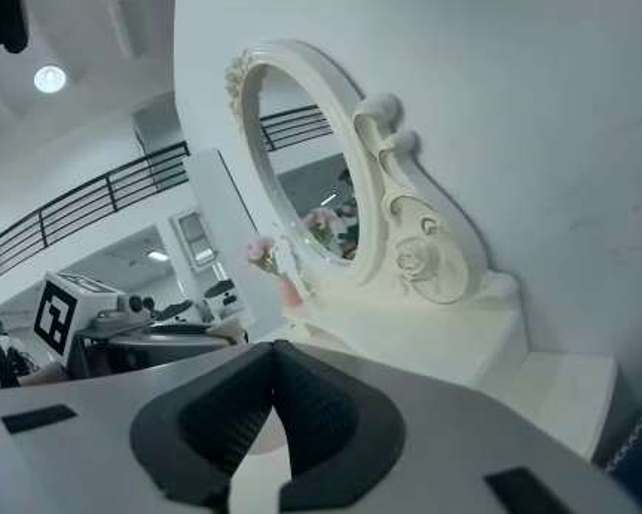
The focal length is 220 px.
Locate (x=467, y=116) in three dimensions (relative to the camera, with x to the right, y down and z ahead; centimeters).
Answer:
(18.0, -15.7, 22.1)

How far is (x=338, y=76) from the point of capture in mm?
303

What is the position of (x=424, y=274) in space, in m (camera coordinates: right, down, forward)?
(0.155, 0.027, 0.335)

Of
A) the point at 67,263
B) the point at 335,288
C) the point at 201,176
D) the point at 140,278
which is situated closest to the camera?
the point at 335,288

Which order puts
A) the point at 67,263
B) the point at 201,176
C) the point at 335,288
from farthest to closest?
the point at 67,263
the point at 201,176
the point at 335,288

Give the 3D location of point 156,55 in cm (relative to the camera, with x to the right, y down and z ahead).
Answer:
(-307.4, -401.1, 264.7)

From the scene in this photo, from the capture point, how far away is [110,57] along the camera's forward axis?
2.043 meters

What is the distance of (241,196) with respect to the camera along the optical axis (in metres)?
1.307

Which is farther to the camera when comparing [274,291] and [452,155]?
[274,291]

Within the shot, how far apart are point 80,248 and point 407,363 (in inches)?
170.01

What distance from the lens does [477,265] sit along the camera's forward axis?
0.910ft

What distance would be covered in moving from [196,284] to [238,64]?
3.012 m

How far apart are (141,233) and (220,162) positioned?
2.631m

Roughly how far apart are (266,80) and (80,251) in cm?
400.8

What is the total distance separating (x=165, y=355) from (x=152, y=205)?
147.77 inches

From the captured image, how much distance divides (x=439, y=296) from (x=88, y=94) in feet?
18.728

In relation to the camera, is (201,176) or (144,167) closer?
(201,176)

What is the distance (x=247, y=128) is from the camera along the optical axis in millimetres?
649

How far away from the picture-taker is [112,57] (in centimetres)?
206.3

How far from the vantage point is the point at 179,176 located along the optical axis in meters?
3.166

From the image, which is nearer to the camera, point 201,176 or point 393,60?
point 393,60

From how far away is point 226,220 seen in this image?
1.261 m

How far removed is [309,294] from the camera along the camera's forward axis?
869mm
